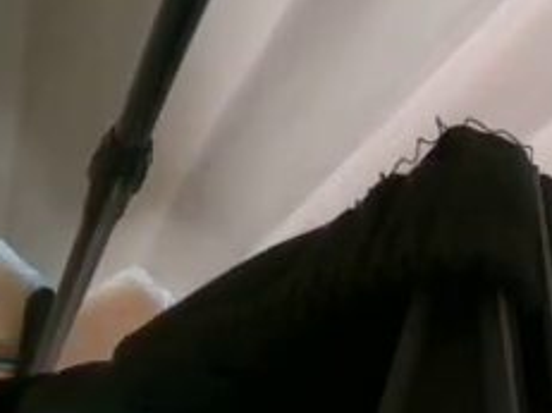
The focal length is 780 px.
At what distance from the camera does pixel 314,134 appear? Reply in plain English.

Close to 825 millimeters.

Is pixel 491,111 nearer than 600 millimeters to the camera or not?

Nope.

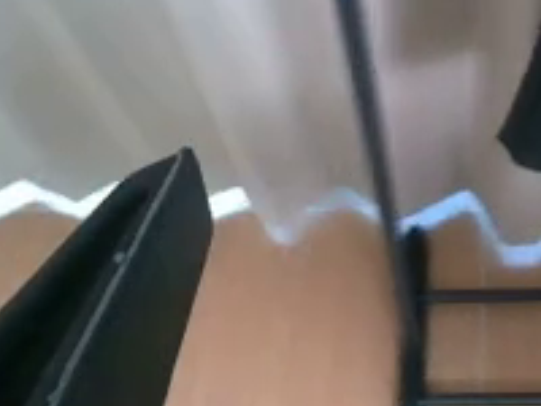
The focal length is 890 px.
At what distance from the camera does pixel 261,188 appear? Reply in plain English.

Close to 1346 millimeters.

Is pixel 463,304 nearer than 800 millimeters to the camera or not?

Nope.

